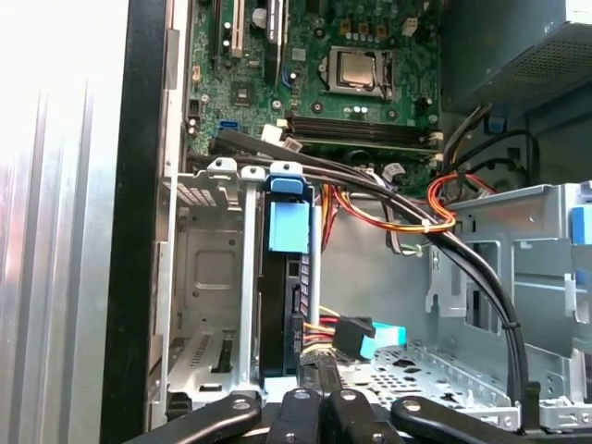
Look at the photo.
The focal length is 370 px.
### Depth reading at the disk at (285, 278) (centimeters)?
Approx. 19.9 cm.

### Please estimate how far point (195, 67) lies from the disk at (285, 278). [centimeters]
Approx. 23.5 cm.

### Quick one: depth of point (487, 170) (centimeters)?
Approx. 38.1 cm.

### What's the distance to the motherboard at (351, 83) from the camera position (centimeters)?
Approx. 35.0 cm.

### Find the distance between the motherboard at (351, 83) and the drive cage at (208, 268). [centimeters]
Approx. 22.2 cm.

### Need depth of the drive cage at (208, 268) from the camera. [centimeters]
Approx. 33.9 cm.

### Which is farther from the spot the photo was taken from, point (174, 399) or point (437, 327)?
Point (437, 327).

### Tell me the distance from the camera to point (260, 119). [centimeters]
Approx. 34.0 cm.

